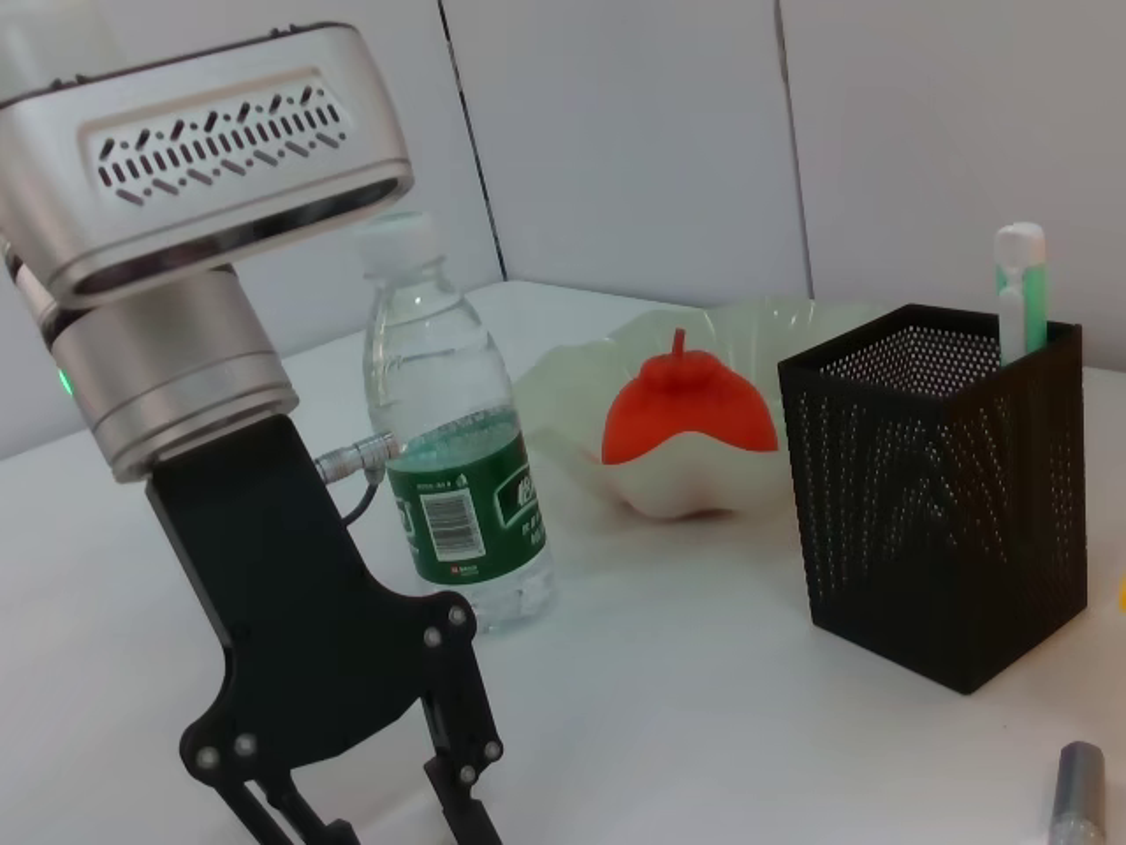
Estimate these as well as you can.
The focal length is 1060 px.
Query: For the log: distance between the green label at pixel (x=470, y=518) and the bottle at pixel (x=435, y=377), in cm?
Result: 6.0
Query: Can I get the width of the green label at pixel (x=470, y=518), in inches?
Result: 2.2
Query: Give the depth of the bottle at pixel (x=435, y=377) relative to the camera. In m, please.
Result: 0.423
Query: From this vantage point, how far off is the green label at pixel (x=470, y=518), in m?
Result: 0.434
